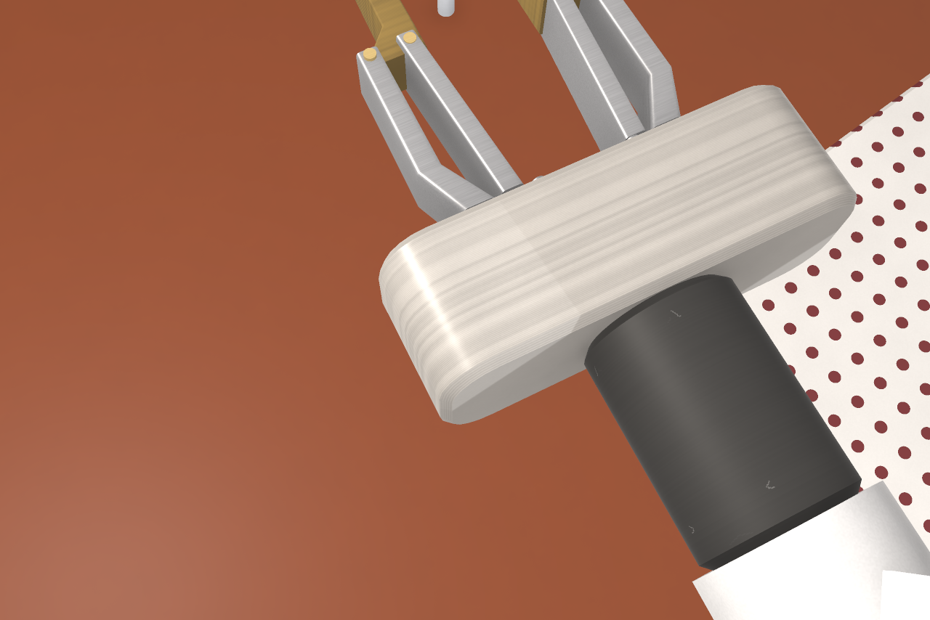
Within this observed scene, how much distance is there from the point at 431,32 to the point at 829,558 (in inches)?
57.84

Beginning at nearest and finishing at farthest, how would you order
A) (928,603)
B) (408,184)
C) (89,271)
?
(928,603)
(408,184)
(89,271)

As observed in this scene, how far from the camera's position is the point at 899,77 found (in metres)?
1.598

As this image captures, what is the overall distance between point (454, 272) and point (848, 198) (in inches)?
4.91

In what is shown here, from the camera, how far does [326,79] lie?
1.585 meters

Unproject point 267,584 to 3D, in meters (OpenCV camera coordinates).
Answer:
(-0.263, 0.366, 1.305)

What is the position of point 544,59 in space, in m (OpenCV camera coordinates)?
(0.130, -0.409, 1.603)

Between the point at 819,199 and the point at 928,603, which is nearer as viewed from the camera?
the point at 928,603

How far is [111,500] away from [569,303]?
1.205 metres

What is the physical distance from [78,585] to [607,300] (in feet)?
3.987

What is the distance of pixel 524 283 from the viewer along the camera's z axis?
0.940ft

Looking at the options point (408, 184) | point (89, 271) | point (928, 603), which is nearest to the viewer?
point (928, 603)

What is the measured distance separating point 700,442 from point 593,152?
4.285ft

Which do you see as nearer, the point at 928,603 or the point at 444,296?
the point at 928,603

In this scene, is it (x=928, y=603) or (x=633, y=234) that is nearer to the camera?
(x=928, y=603)

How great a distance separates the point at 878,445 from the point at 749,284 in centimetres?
13.6

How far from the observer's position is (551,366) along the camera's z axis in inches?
12.08

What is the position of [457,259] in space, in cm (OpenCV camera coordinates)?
(-0.2, -1.5, 28.9)

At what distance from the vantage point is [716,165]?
0.302 m

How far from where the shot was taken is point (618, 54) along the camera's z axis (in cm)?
34.8

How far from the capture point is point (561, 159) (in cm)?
153.8

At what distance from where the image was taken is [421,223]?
1.496 meters

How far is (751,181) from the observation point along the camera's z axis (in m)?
0.301
